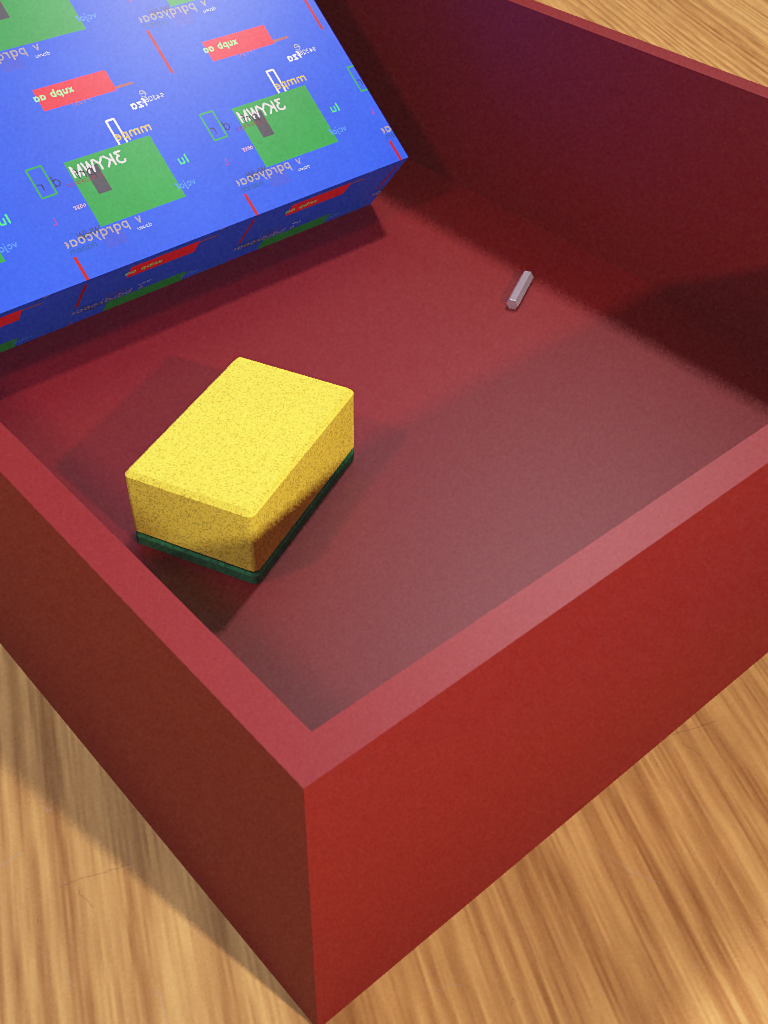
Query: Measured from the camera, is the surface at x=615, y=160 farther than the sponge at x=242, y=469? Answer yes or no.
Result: yes
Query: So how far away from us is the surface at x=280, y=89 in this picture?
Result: 62.4 cm
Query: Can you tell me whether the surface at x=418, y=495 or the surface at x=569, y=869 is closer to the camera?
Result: the surface at x=569, y=869
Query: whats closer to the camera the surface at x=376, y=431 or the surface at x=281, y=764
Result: the surface at x=281, y=764
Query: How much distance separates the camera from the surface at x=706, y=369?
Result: 57.1 cm
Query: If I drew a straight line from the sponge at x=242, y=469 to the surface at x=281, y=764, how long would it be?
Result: 21.0 cm
